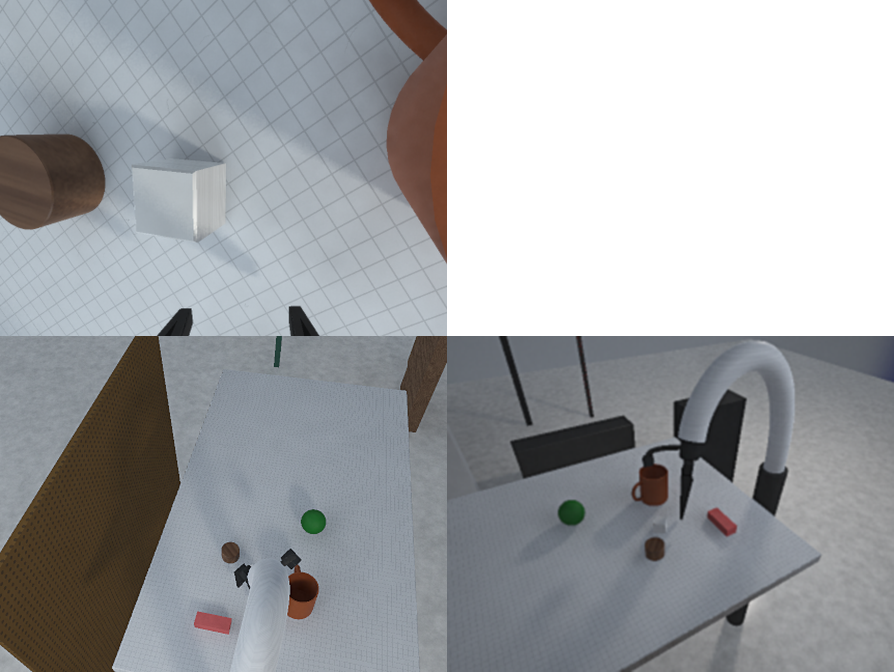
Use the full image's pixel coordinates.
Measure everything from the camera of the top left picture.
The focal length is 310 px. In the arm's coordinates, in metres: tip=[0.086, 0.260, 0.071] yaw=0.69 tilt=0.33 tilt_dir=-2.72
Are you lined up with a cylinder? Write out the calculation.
Cylinder: pixel (41, 179)
Going straight down, the gripper lands at: (257, 290)
Error right in the picture: about -0.094 m
Error up in the picture: about 0.061 m
Picture right, in the arm's axes = (cos(yaw), sin(yaw)) = (cos(0.69), sin(0.69)) = (0.771, 0.637)
Picture up, in the arm's axes = (-sin(yaw), cos(yaw)) = (-0.637, 0.771)
Move = error right * picture right + error up * picture up = -0.094 * (0.771, 0.637) + 0.061 * (-0.637, 0.771) = (-0.111, -0.013) m
New position = tip + move = (0.086, 0.260) + (-0.111, -0.013) = (-0.025, 0.247) m
Distance to move = sqrt((-0.111)^2 + (-0.013)^2) = 0.112 m
Lined up (within 0.02 m)? 0.112 >= 0.02, so no
